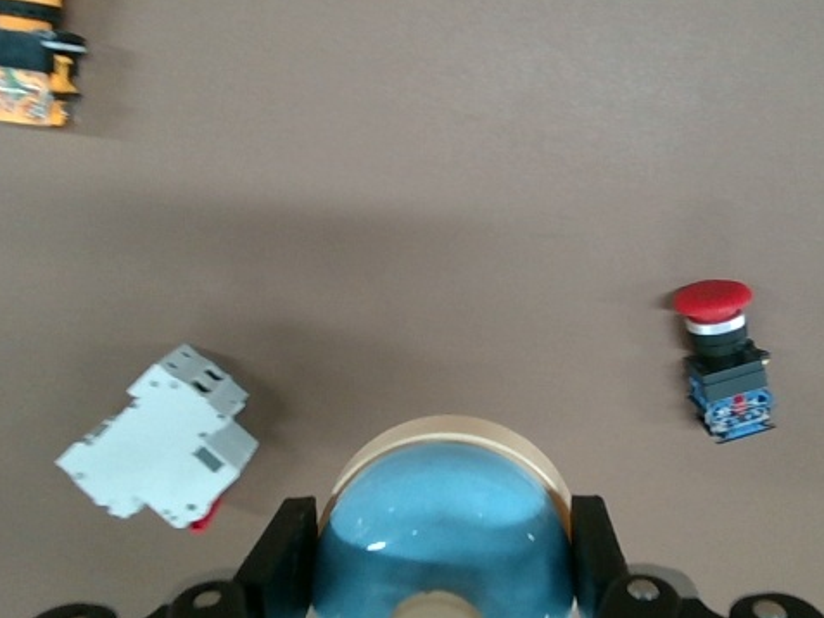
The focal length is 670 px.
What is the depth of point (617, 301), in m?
0.354
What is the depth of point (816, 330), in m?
0.363
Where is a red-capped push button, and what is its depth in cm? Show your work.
Pixel: (710, 301)
Endpoints: (674, 302), (750, 302)
Apparent size = 750 − 674 = 76 px
Actual size ≈ 3.6 cm
Depth = focal length × actual size / apparent size = 670 × 3.6 / 76 = 31.7 cm
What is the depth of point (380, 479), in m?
0.141
